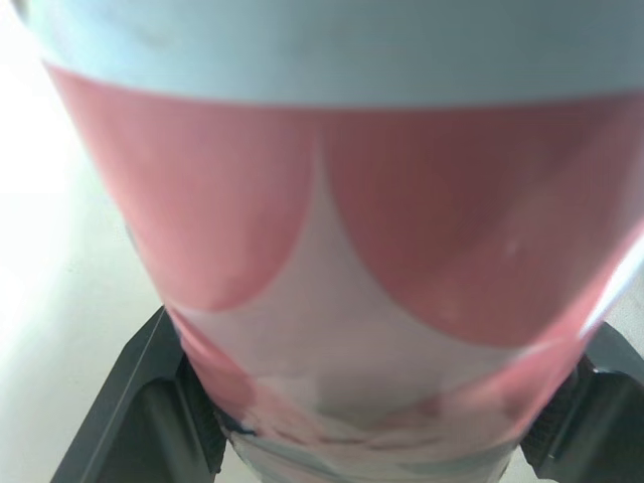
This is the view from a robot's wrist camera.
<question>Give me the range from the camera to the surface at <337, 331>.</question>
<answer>5.4 cm.</answer>
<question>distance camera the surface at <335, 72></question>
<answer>4.4 cm.</answer>
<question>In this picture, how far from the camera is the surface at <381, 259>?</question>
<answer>4.9 cm.</answer>
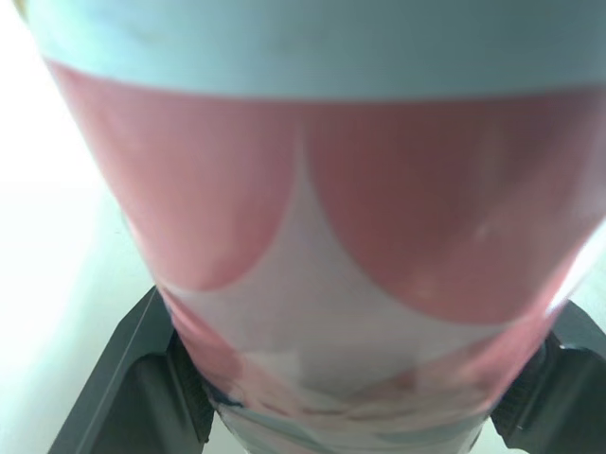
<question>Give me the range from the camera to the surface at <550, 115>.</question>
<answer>4.7 cm.</answer>
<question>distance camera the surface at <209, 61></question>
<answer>4.6 cm.</answer>
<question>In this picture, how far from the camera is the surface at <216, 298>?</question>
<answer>5.9 cm.</answer>
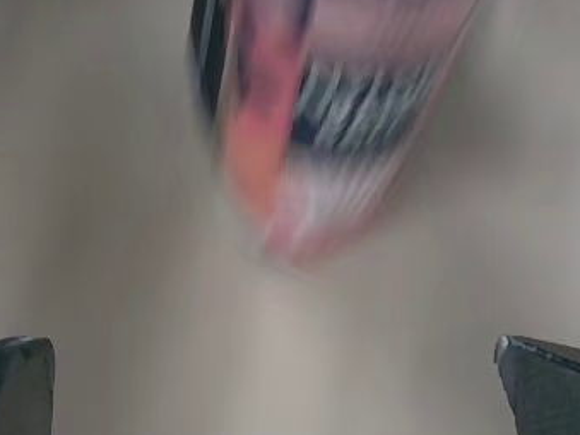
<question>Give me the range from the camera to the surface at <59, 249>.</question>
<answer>21.5 cm.</answer>
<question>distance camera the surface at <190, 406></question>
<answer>19.0 cm.</answer>
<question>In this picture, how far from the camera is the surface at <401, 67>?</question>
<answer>15.7 cm.</answer>
